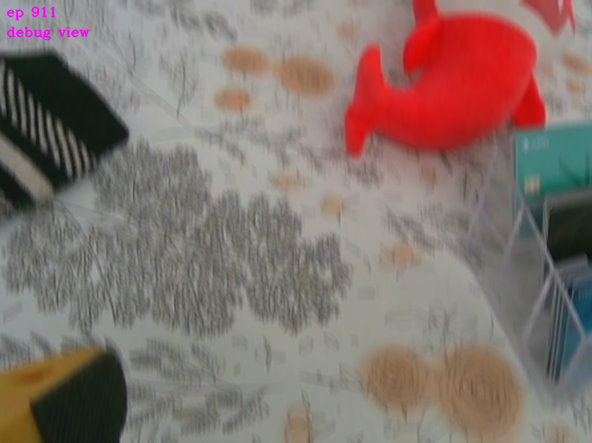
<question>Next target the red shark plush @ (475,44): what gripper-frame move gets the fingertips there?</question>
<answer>Right: 0.065 m, then up: 0.007 m, then forward: 0.260 m</answer>
